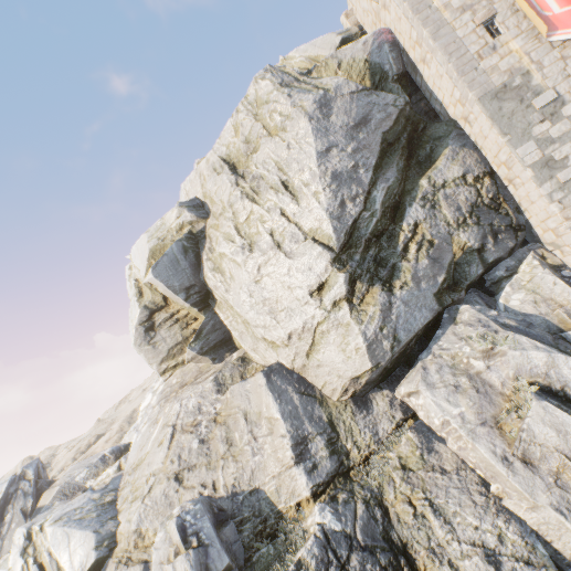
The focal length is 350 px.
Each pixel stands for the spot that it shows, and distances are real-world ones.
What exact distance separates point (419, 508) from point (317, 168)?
38.2ft

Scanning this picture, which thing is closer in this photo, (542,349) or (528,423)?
(528,423)

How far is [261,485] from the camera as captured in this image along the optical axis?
1167 cm

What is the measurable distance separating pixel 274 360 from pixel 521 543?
985cm

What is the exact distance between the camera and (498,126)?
12193mm

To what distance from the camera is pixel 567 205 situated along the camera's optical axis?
11369 mm

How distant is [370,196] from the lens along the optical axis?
13.0m

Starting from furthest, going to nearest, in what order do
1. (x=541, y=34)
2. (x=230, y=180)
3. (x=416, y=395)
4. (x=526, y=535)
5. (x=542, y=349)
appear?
(x=230, y=180) → (x=541, y=34) → (x=416, y=395) → (x=542, y=349) → (x=526, y=535)

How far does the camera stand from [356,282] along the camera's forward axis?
1244 cm

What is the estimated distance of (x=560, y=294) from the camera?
11429 mm

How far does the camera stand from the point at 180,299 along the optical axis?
59.2 ft

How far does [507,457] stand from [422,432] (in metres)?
2.53

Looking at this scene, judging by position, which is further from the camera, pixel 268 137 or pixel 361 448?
pixel 268 137

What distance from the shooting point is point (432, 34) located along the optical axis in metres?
13.1

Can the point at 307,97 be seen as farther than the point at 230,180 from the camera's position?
No

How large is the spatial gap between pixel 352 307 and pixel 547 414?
6.28m

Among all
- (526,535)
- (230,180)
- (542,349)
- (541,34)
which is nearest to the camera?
(526,535)

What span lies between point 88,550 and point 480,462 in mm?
13747

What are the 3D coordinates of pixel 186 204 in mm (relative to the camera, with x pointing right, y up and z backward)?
(-5148, 4173, -19154)

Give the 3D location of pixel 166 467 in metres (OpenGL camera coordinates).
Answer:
(-4.68, -7.23, -14.00)

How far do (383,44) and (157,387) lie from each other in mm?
20348

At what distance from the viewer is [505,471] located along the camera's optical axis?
8.91 meters

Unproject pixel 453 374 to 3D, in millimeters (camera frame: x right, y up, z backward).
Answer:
(5472, -2924, -11021)
